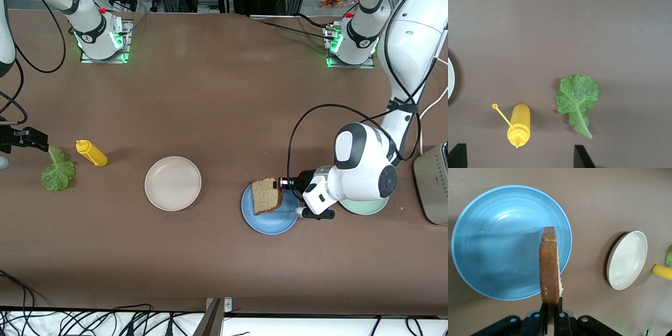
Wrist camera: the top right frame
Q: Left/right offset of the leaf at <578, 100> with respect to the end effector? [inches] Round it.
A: 5 in right
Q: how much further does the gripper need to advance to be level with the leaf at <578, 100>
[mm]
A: 315 mm
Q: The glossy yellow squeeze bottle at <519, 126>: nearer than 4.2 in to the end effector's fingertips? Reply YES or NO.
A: NO
